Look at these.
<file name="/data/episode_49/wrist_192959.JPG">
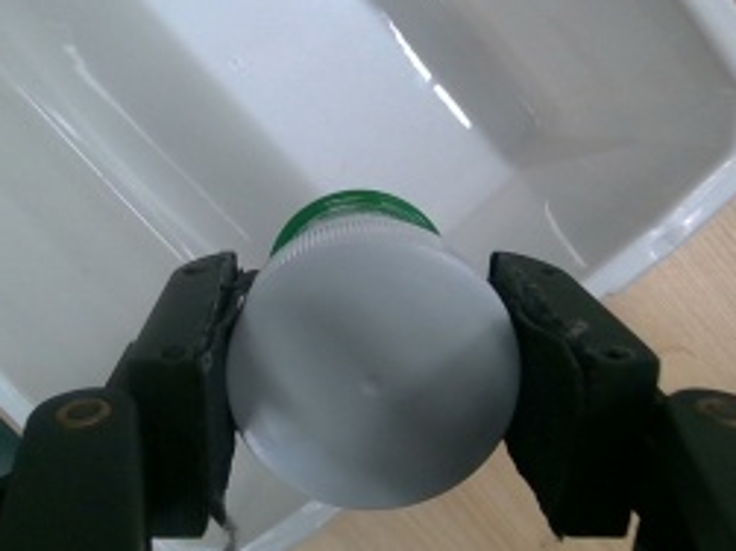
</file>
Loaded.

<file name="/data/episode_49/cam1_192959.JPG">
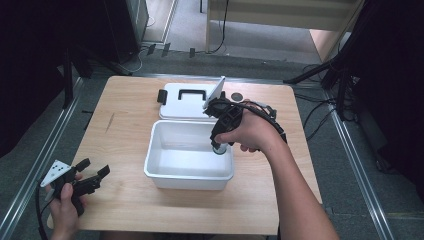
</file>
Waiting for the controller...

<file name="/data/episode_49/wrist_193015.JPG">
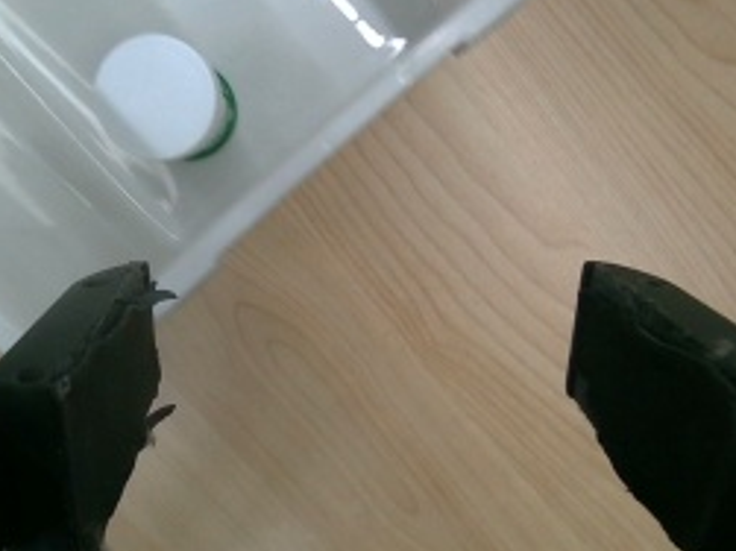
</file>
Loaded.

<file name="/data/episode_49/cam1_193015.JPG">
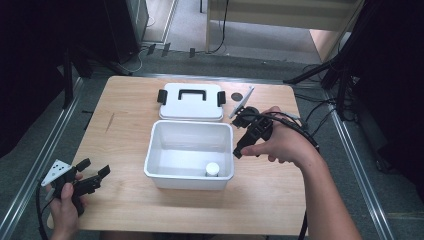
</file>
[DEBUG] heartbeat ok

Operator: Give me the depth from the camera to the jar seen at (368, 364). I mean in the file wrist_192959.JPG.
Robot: ~8 cm
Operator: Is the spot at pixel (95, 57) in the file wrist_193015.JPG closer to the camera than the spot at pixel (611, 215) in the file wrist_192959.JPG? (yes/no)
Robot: no
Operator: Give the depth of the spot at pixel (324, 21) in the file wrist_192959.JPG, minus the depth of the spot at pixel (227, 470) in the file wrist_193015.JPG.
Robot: -4 cm
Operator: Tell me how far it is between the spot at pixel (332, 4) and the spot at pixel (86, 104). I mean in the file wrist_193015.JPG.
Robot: ~11 cm
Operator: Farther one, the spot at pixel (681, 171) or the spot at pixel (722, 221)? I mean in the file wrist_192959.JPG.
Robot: the spot at pixel (722, 221)
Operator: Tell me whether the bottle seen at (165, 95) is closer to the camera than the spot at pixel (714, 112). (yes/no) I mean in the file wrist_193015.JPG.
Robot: yes
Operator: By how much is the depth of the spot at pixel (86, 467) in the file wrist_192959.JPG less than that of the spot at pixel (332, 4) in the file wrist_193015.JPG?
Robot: 19 cm
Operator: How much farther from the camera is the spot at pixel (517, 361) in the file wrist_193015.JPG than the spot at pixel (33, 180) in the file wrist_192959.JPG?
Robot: 6 cm
